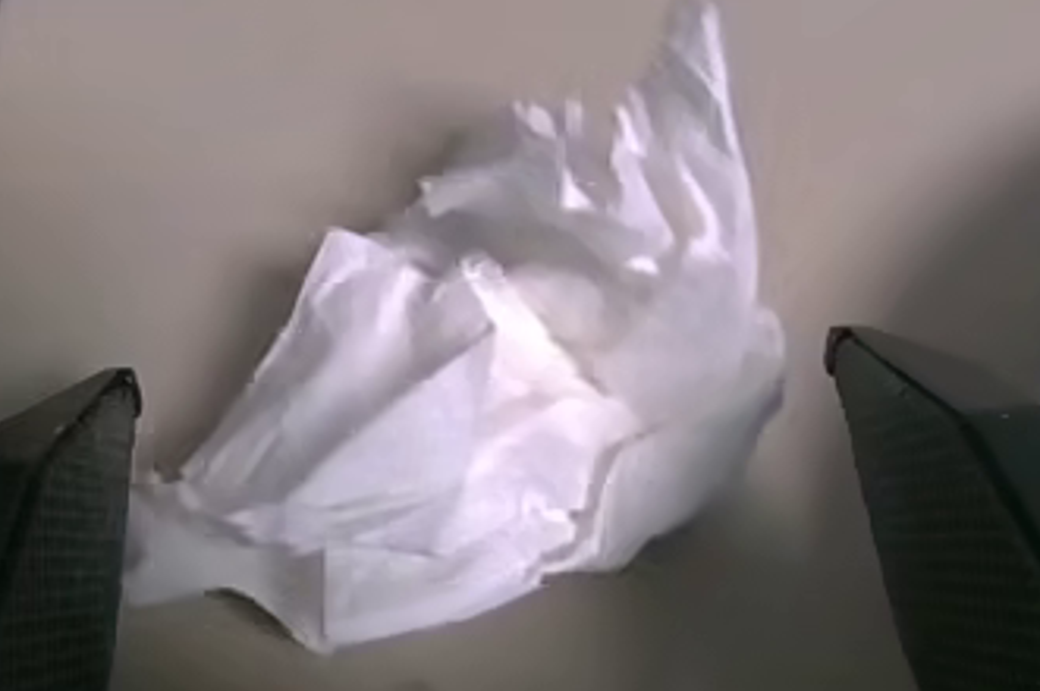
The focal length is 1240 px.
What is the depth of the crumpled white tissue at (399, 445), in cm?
13.3
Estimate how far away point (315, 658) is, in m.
0.135
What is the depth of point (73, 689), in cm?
10.3
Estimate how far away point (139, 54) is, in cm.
17.3
